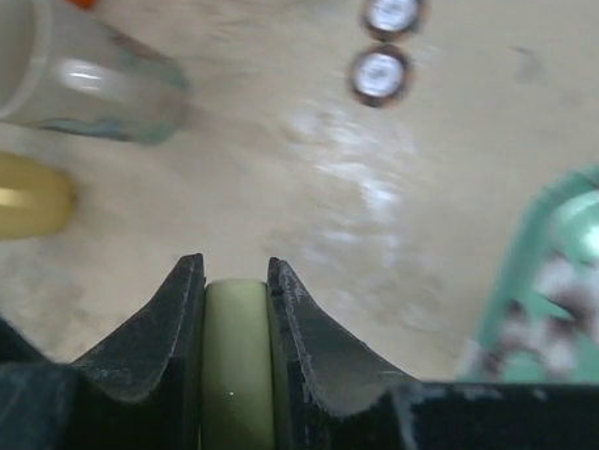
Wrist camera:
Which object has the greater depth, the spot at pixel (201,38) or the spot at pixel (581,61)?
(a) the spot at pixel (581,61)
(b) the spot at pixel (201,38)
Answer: b
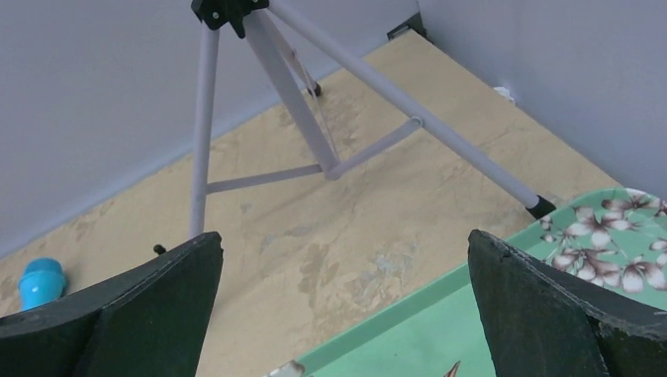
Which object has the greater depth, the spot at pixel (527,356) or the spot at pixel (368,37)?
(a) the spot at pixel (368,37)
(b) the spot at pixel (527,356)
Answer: a
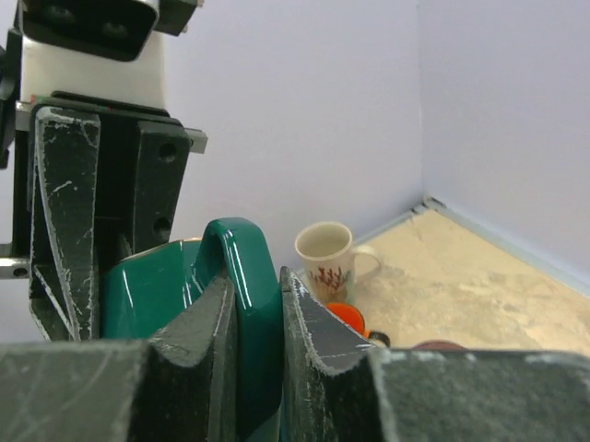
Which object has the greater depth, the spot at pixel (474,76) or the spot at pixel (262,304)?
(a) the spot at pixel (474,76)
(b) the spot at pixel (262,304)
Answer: a
